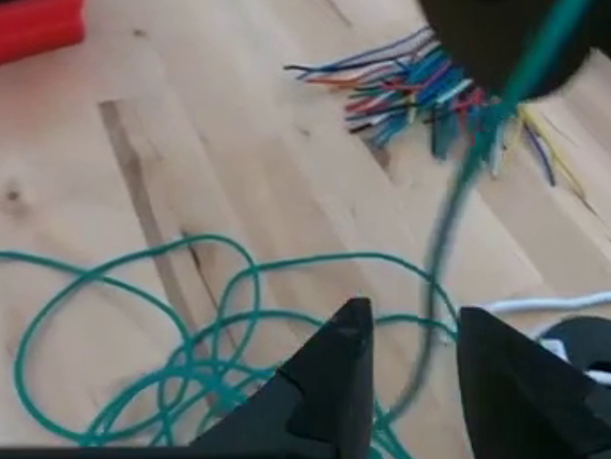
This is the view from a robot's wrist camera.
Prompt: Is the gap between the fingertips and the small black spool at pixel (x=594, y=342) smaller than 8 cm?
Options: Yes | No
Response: No

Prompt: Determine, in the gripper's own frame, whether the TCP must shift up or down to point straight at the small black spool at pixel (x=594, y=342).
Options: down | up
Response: down

